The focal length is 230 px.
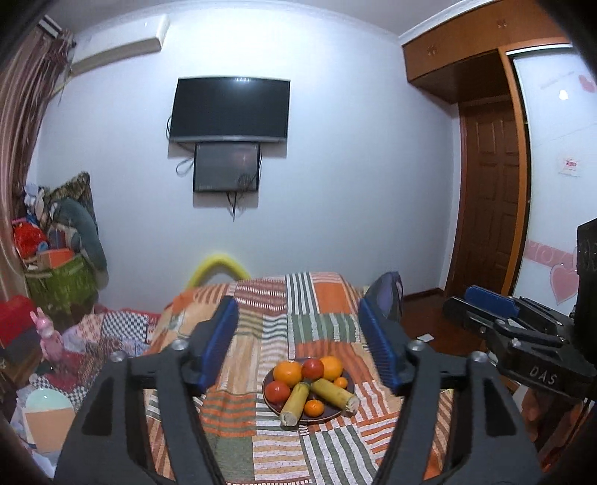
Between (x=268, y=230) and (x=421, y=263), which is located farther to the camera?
(x=421, y=263)

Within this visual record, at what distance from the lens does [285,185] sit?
144.3 centimetres

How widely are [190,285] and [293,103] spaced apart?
1.390 metres

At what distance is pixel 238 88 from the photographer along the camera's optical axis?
3.770ft

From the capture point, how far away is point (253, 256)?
4.880 ft

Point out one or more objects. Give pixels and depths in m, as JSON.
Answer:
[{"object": "dark television", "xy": [229, 108], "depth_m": 1.167}, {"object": "red tomato", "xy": [312, 368], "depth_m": 0.411}, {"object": "dark round plate", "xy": [269, 402], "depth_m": 0.371}]

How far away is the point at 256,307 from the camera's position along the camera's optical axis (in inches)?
27.05

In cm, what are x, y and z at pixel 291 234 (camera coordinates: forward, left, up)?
(152.9, 5.1, 4.1)

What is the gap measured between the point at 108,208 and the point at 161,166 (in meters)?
0.488

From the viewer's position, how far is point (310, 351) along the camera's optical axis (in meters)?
0.548

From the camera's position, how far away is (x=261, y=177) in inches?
54.66

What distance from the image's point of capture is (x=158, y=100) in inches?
42.16

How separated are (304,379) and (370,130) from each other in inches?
64.81

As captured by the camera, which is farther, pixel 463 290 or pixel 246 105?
pixel 463 290

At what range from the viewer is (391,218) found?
1.730 metres

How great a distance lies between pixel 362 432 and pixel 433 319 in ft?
5.953

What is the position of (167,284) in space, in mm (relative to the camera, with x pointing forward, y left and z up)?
(1356, 896, -295)
